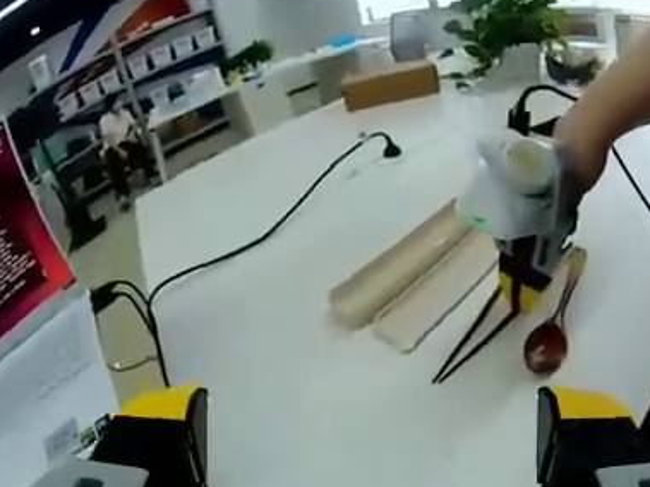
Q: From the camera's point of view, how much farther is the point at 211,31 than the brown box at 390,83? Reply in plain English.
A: Something like 355.9 cm.
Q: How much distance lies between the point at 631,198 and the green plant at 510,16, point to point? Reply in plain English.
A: Somewhere around 76.4 cm.
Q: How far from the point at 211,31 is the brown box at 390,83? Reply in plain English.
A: About 483.4 cm apart.
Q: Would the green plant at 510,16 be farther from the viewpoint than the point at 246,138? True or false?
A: false
